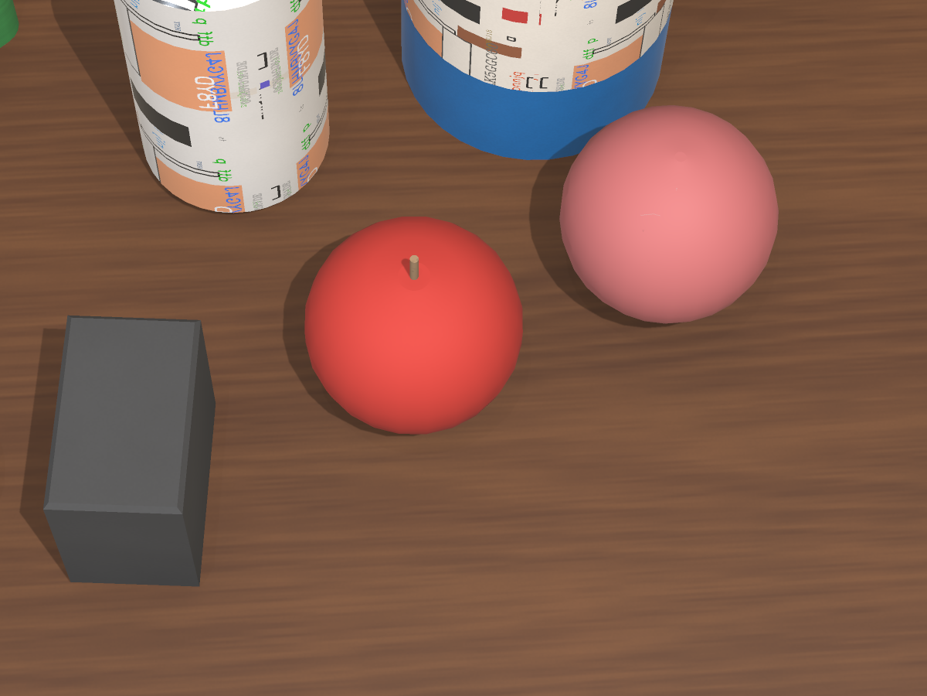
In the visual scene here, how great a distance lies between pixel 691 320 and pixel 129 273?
0.586 ft

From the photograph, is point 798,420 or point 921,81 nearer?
point 798,420

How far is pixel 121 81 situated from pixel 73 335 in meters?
0.14

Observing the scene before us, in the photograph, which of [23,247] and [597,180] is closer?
[597,180]

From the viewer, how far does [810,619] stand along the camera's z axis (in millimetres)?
651

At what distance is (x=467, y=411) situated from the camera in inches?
25.46

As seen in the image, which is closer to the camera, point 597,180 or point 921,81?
point 597,180

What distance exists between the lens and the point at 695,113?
2.168ft

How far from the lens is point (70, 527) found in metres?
0.61

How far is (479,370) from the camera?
0.64m

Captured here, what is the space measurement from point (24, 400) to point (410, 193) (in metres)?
0.14

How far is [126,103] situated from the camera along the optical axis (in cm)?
72.8

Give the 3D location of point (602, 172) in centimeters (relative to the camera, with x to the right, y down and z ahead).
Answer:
(4.1, -5.2, 65.1)

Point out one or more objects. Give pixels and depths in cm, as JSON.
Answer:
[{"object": "ball", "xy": [669, 214], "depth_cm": 64.1}]

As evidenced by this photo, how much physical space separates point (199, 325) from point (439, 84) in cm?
13.0

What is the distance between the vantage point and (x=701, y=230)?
642 millimetres

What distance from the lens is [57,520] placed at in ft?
1.99

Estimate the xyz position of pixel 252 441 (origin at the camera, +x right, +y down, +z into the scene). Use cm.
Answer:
(-6.5, 2.9, 67.3)
